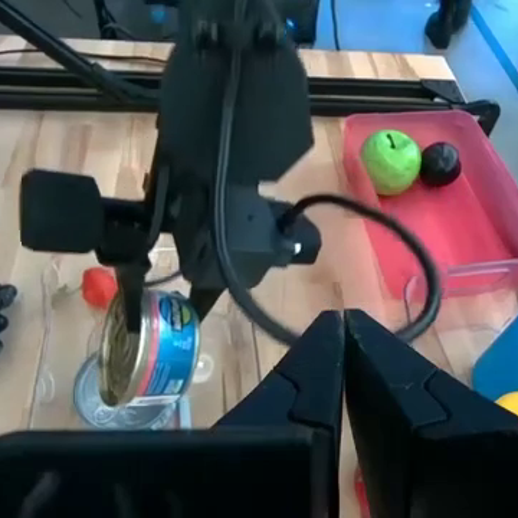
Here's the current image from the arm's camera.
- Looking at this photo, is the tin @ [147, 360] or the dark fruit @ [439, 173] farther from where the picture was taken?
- the dark fruit
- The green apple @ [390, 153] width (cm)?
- 7.1 cm
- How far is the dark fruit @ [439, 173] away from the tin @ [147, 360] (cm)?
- 45.2 cm
